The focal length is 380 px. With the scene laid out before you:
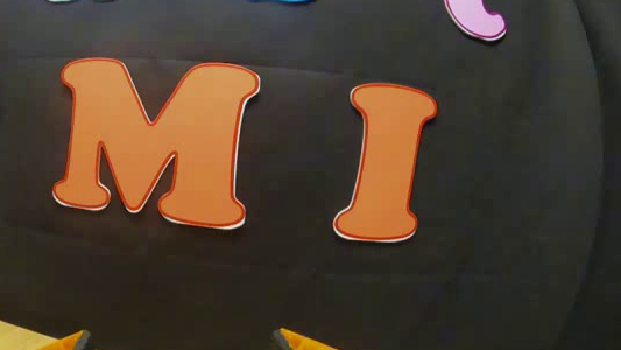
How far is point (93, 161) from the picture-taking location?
0.528 meters

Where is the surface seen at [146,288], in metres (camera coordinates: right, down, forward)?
(-0.276, 0.232, 0.580)

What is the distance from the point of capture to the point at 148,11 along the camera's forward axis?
0.529m

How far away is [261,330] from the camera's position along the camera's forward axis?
621 millimetres

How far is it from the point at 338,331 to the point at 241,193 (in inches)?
13.60

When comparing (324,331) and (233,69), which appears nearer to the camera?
(233,69)

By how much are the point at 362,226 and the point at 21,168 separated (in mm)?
611

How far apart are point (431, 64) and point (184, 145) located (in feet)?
1.450

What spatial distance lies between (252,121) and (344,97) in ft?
0.501

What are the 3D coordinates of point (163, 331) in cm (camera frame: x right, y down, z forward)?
(-25.3, 33.9, 60.2)

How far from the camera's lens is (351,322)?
63.5cm

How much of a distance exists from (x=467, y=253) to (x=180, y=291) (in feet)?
1.730

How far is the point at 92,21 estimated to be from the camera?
1.694ft

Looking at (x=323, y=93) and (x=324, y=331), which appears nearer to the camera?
(x=323, y=93)

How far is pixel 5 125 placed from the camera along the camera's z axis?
1.645 feet

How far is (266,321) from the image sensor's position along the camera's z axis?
617 millimetres

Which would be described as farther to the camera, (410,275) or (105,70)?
(410,275)

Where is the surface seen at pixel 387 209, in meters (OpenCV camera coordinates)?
(0.130, 0.062, 0.606)

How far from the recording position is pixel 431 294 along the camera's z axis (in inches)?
25.37

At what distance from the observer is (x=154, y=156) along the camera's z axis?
0.540 metres

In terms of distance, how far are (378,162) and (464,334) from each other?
45.3 cm
